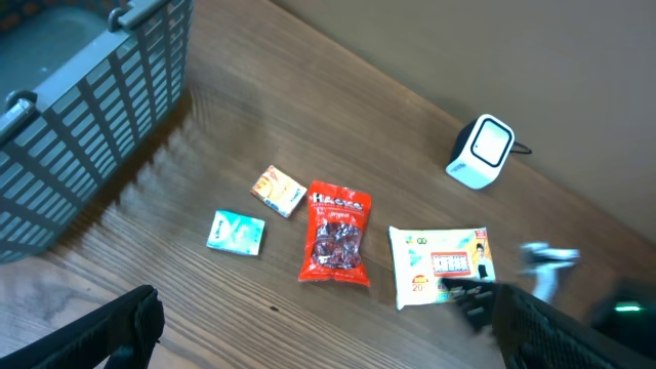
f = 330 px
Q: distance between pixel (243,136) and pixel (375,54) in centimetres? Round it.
approx. 34 cm
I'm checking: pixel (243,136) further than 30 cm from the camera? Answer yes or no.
yes
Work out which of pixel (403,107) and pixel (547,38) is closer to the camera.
pixel (547,38)
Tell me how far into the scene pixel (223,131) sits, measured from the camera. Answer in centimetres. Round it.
approx. 56 cm
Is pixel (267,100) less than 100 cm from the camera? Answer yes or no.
yes
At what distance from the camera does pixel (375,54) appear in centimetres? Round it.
approx. 70 cm
